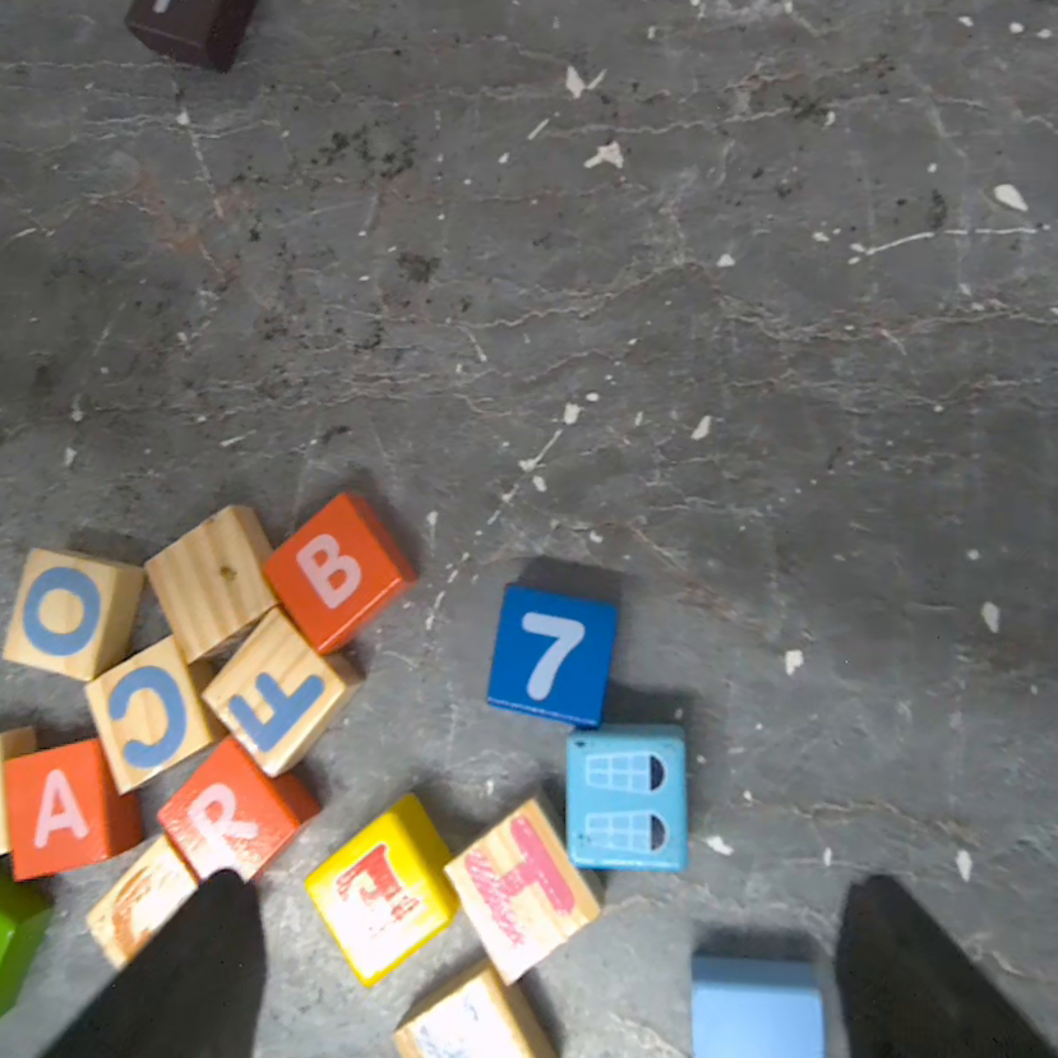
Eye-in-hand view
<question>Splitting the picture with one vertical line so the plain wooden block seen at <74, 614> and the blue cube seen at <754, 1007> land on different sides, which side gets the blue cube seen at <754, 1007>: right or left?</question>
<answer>right</answer>
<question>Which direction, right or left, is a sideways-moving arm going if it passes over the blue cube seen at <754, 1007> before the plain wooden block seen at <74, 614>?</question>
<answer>left</answer>
